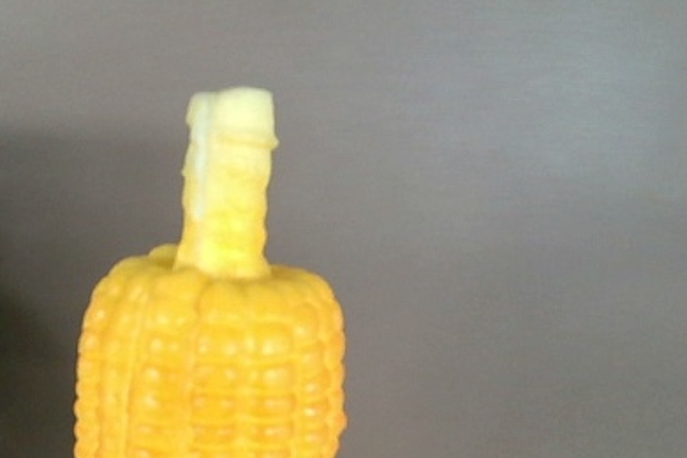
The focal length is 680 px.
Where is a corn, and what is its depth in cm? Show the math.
Location: (212, 420)
Opposite edges: (78, 399), (342, 399)
Apparent span = 342 − 78 = 264 px
True span ≈ 4.5 cm
Depth = focal length × true span / apparent span = 680 × 4.5 / 264 = 11.6 cm
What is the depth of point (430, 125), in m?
0.318
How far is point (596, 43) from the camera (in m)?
0.306
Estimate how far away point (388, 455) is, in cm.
36.0
